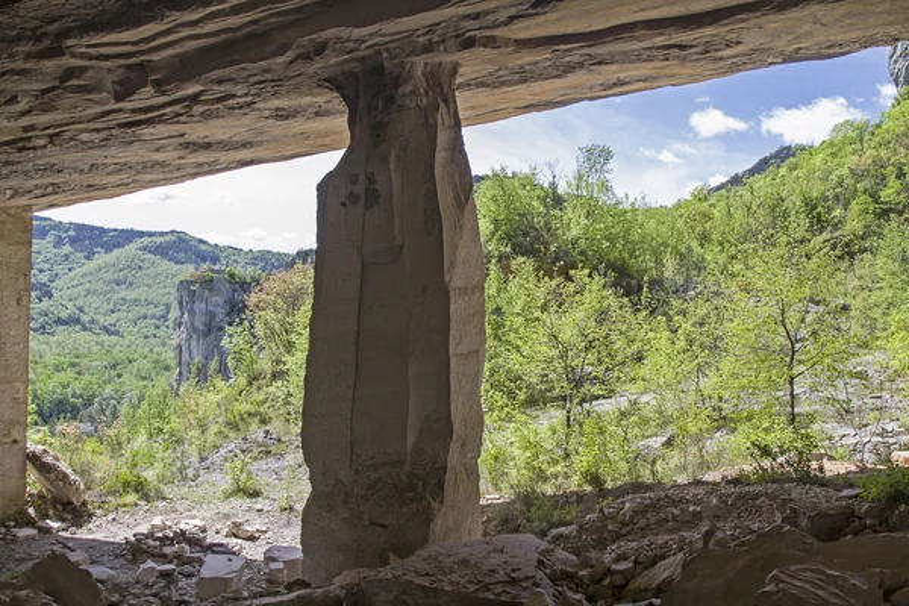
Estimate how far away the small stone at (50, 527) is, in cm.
885.5
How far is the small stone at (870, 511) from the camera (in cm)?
376.6
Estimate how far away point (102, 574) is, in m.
5.748
